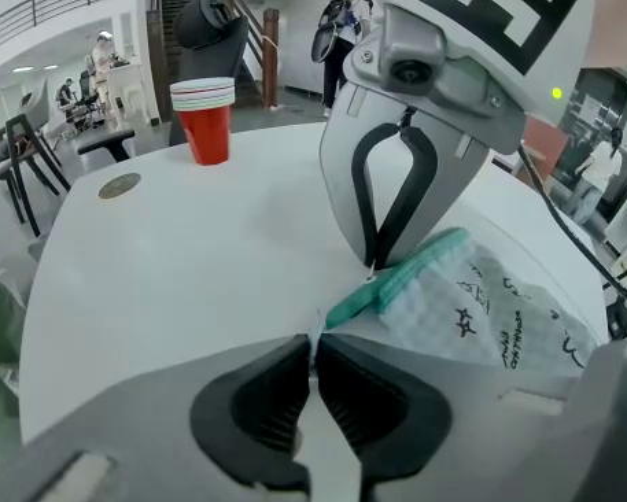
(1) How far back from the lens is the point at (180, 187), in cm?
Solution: 20.0 cm
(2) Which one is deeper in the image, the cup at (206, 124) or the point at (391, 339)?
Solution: the cup at (206, 124)
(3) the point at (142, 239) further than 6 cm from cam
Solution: yes
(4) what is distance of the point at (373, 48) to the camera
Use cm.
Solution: 6.9 cm
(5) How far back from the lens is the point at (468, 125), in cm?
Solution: 8.2 cm
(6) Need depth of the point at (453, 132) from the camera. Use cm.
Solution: 8.8 cm
